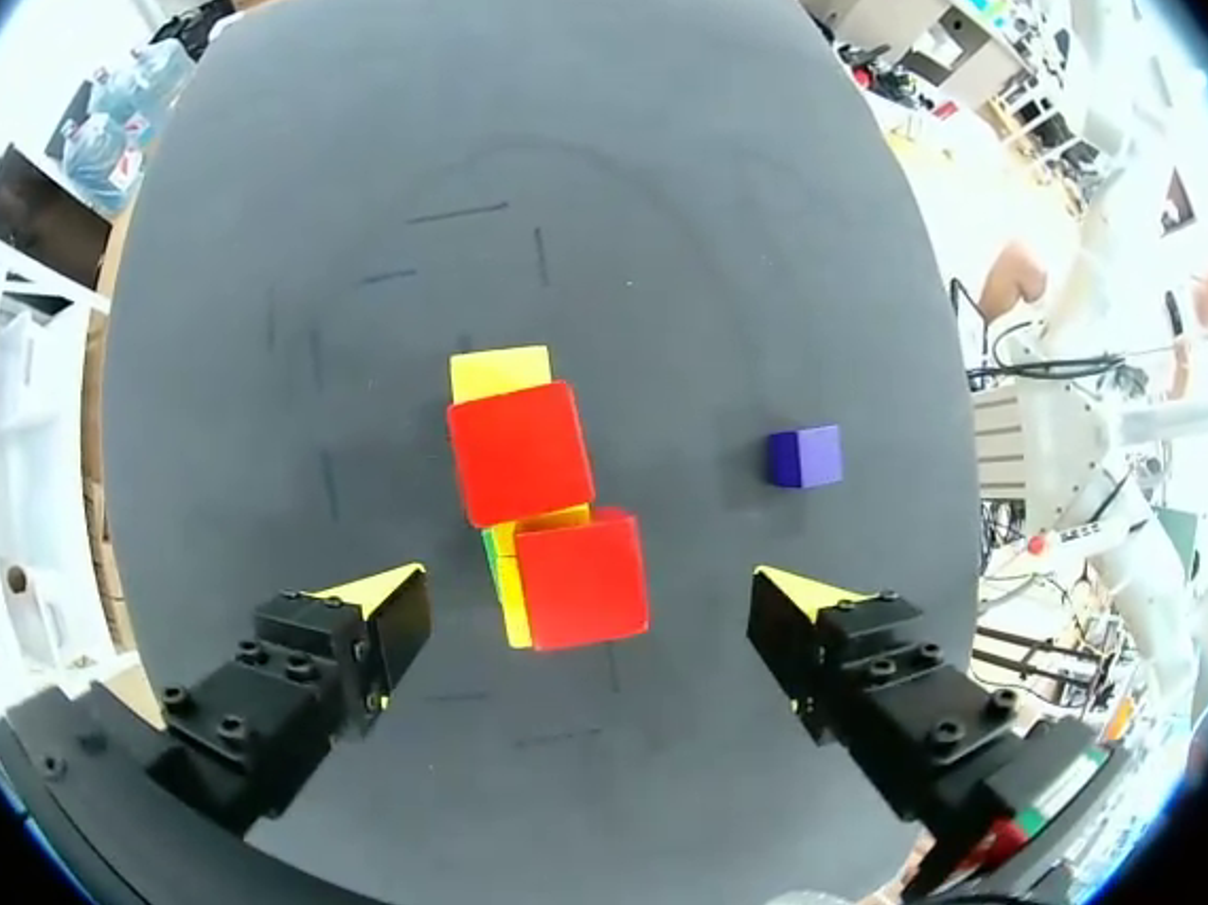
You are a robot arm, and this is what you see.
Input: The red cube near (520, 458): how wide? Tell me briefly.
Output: Something like 3 cm.
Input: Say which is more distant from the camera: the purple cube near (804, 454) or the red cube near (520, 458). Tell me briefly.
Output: Probably the purple cube.
